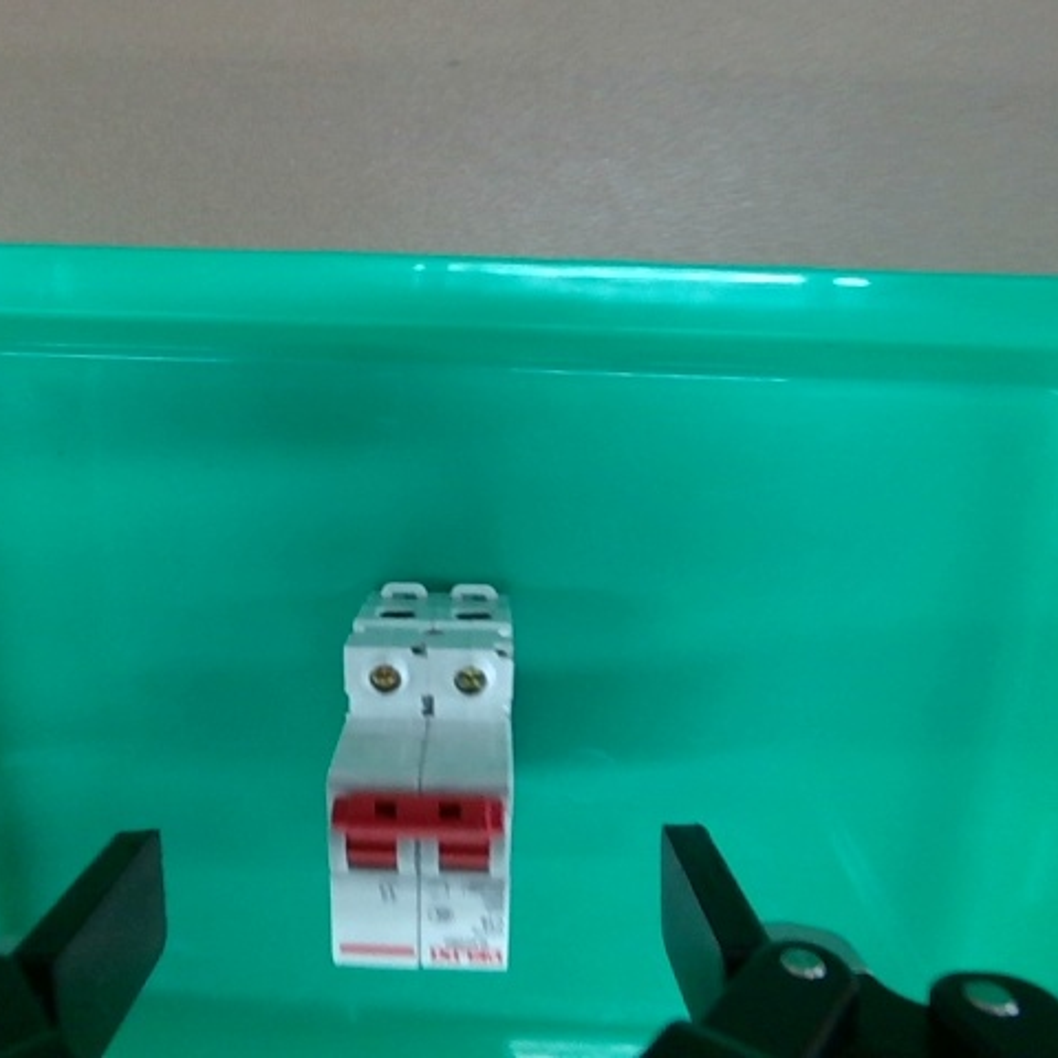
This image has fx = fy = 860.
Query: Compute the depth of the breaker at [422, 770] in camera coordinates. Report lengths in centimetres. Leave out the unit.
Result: 16.7
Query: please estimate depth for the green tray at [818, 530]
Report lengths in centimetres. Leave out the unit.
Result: 21.0
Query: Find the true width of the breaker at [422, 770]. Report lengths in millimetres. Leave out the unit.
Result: 36
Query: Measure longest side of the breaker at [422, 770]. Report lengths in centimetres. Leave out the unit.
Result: 8.6
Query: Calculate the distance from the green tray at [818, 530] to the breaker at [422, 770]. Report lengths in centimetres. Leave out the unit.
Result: 11.5
